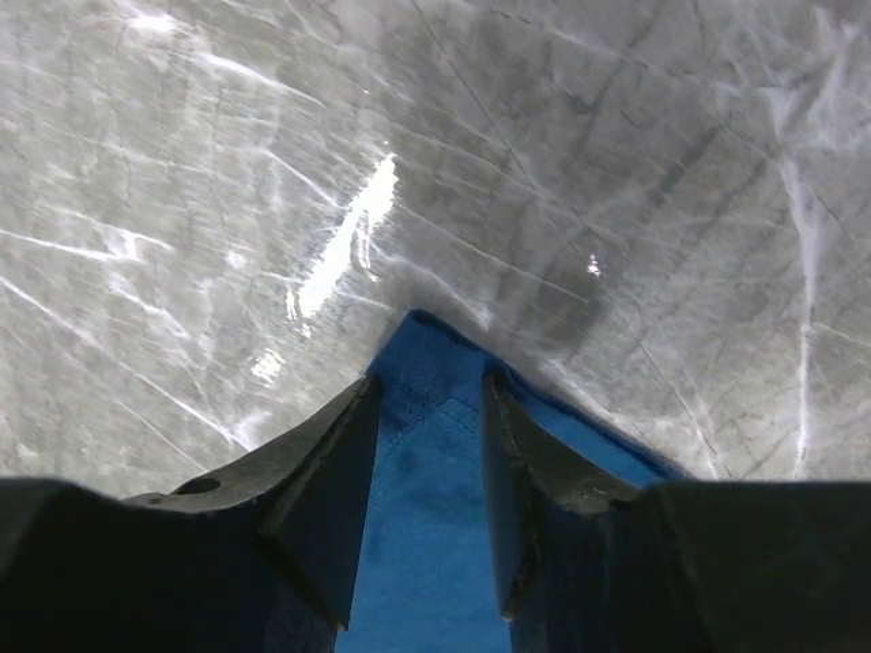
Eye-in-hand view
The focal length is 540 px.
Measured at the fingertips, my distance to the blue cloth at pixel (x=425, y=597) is 12 cm.
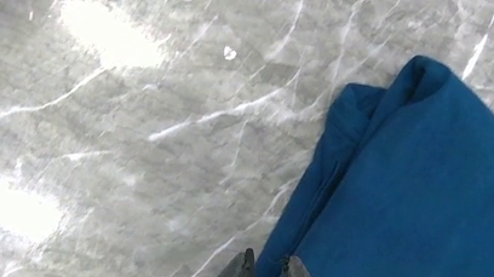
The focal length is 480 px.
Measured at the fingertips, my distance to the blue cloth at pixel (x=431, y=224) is 19 cm.
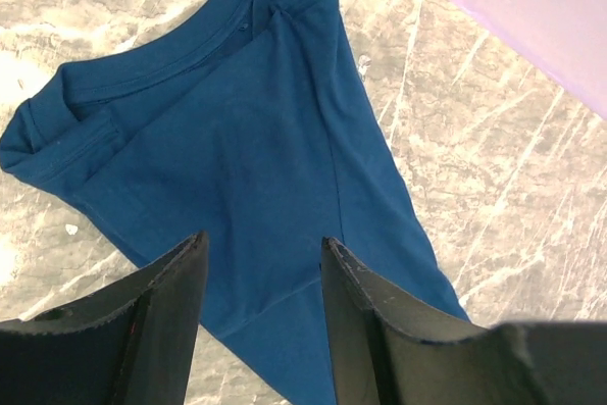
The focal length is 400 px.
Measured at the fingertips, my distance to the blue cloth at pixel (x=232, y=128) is 15 cm.
